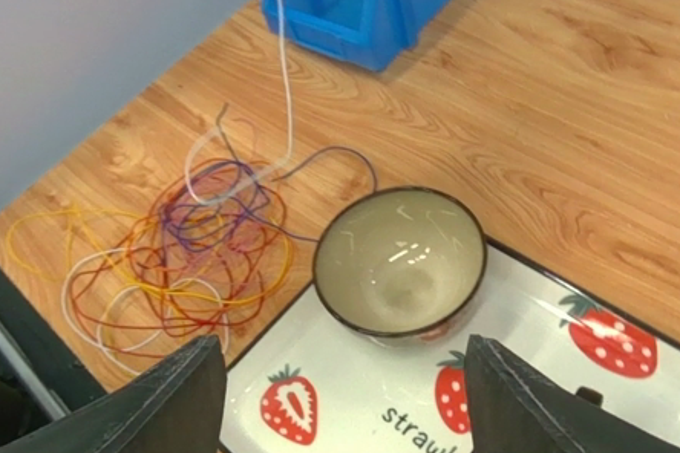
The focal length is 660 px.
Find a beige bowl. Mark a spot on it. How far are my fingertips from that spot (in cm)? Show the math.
Where the fingertips would meet: at (342, 353), depth ≈ 14.9 cm
Beige bowl: at (402, 245), depth ≈ 53.7 cm
Ahead = object depth - fingertip depth = 53.7 - 14.9 = 38.8 cm
Right of the fingertips ≈ 4.6 cm
Down from the fingertips ≈ -4.2 cm
Distance = √(ahead² + right² + down²) = √(38.8² + 4.6² + (-4.2)²) = 39.3 cm
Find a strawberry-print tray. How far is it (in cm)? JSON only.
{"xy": [346, 426], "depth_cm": 50.0}
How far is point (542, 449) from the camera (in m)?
0.09
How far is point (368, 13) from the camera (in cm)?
62.5
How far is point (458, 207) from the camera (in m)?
0.50
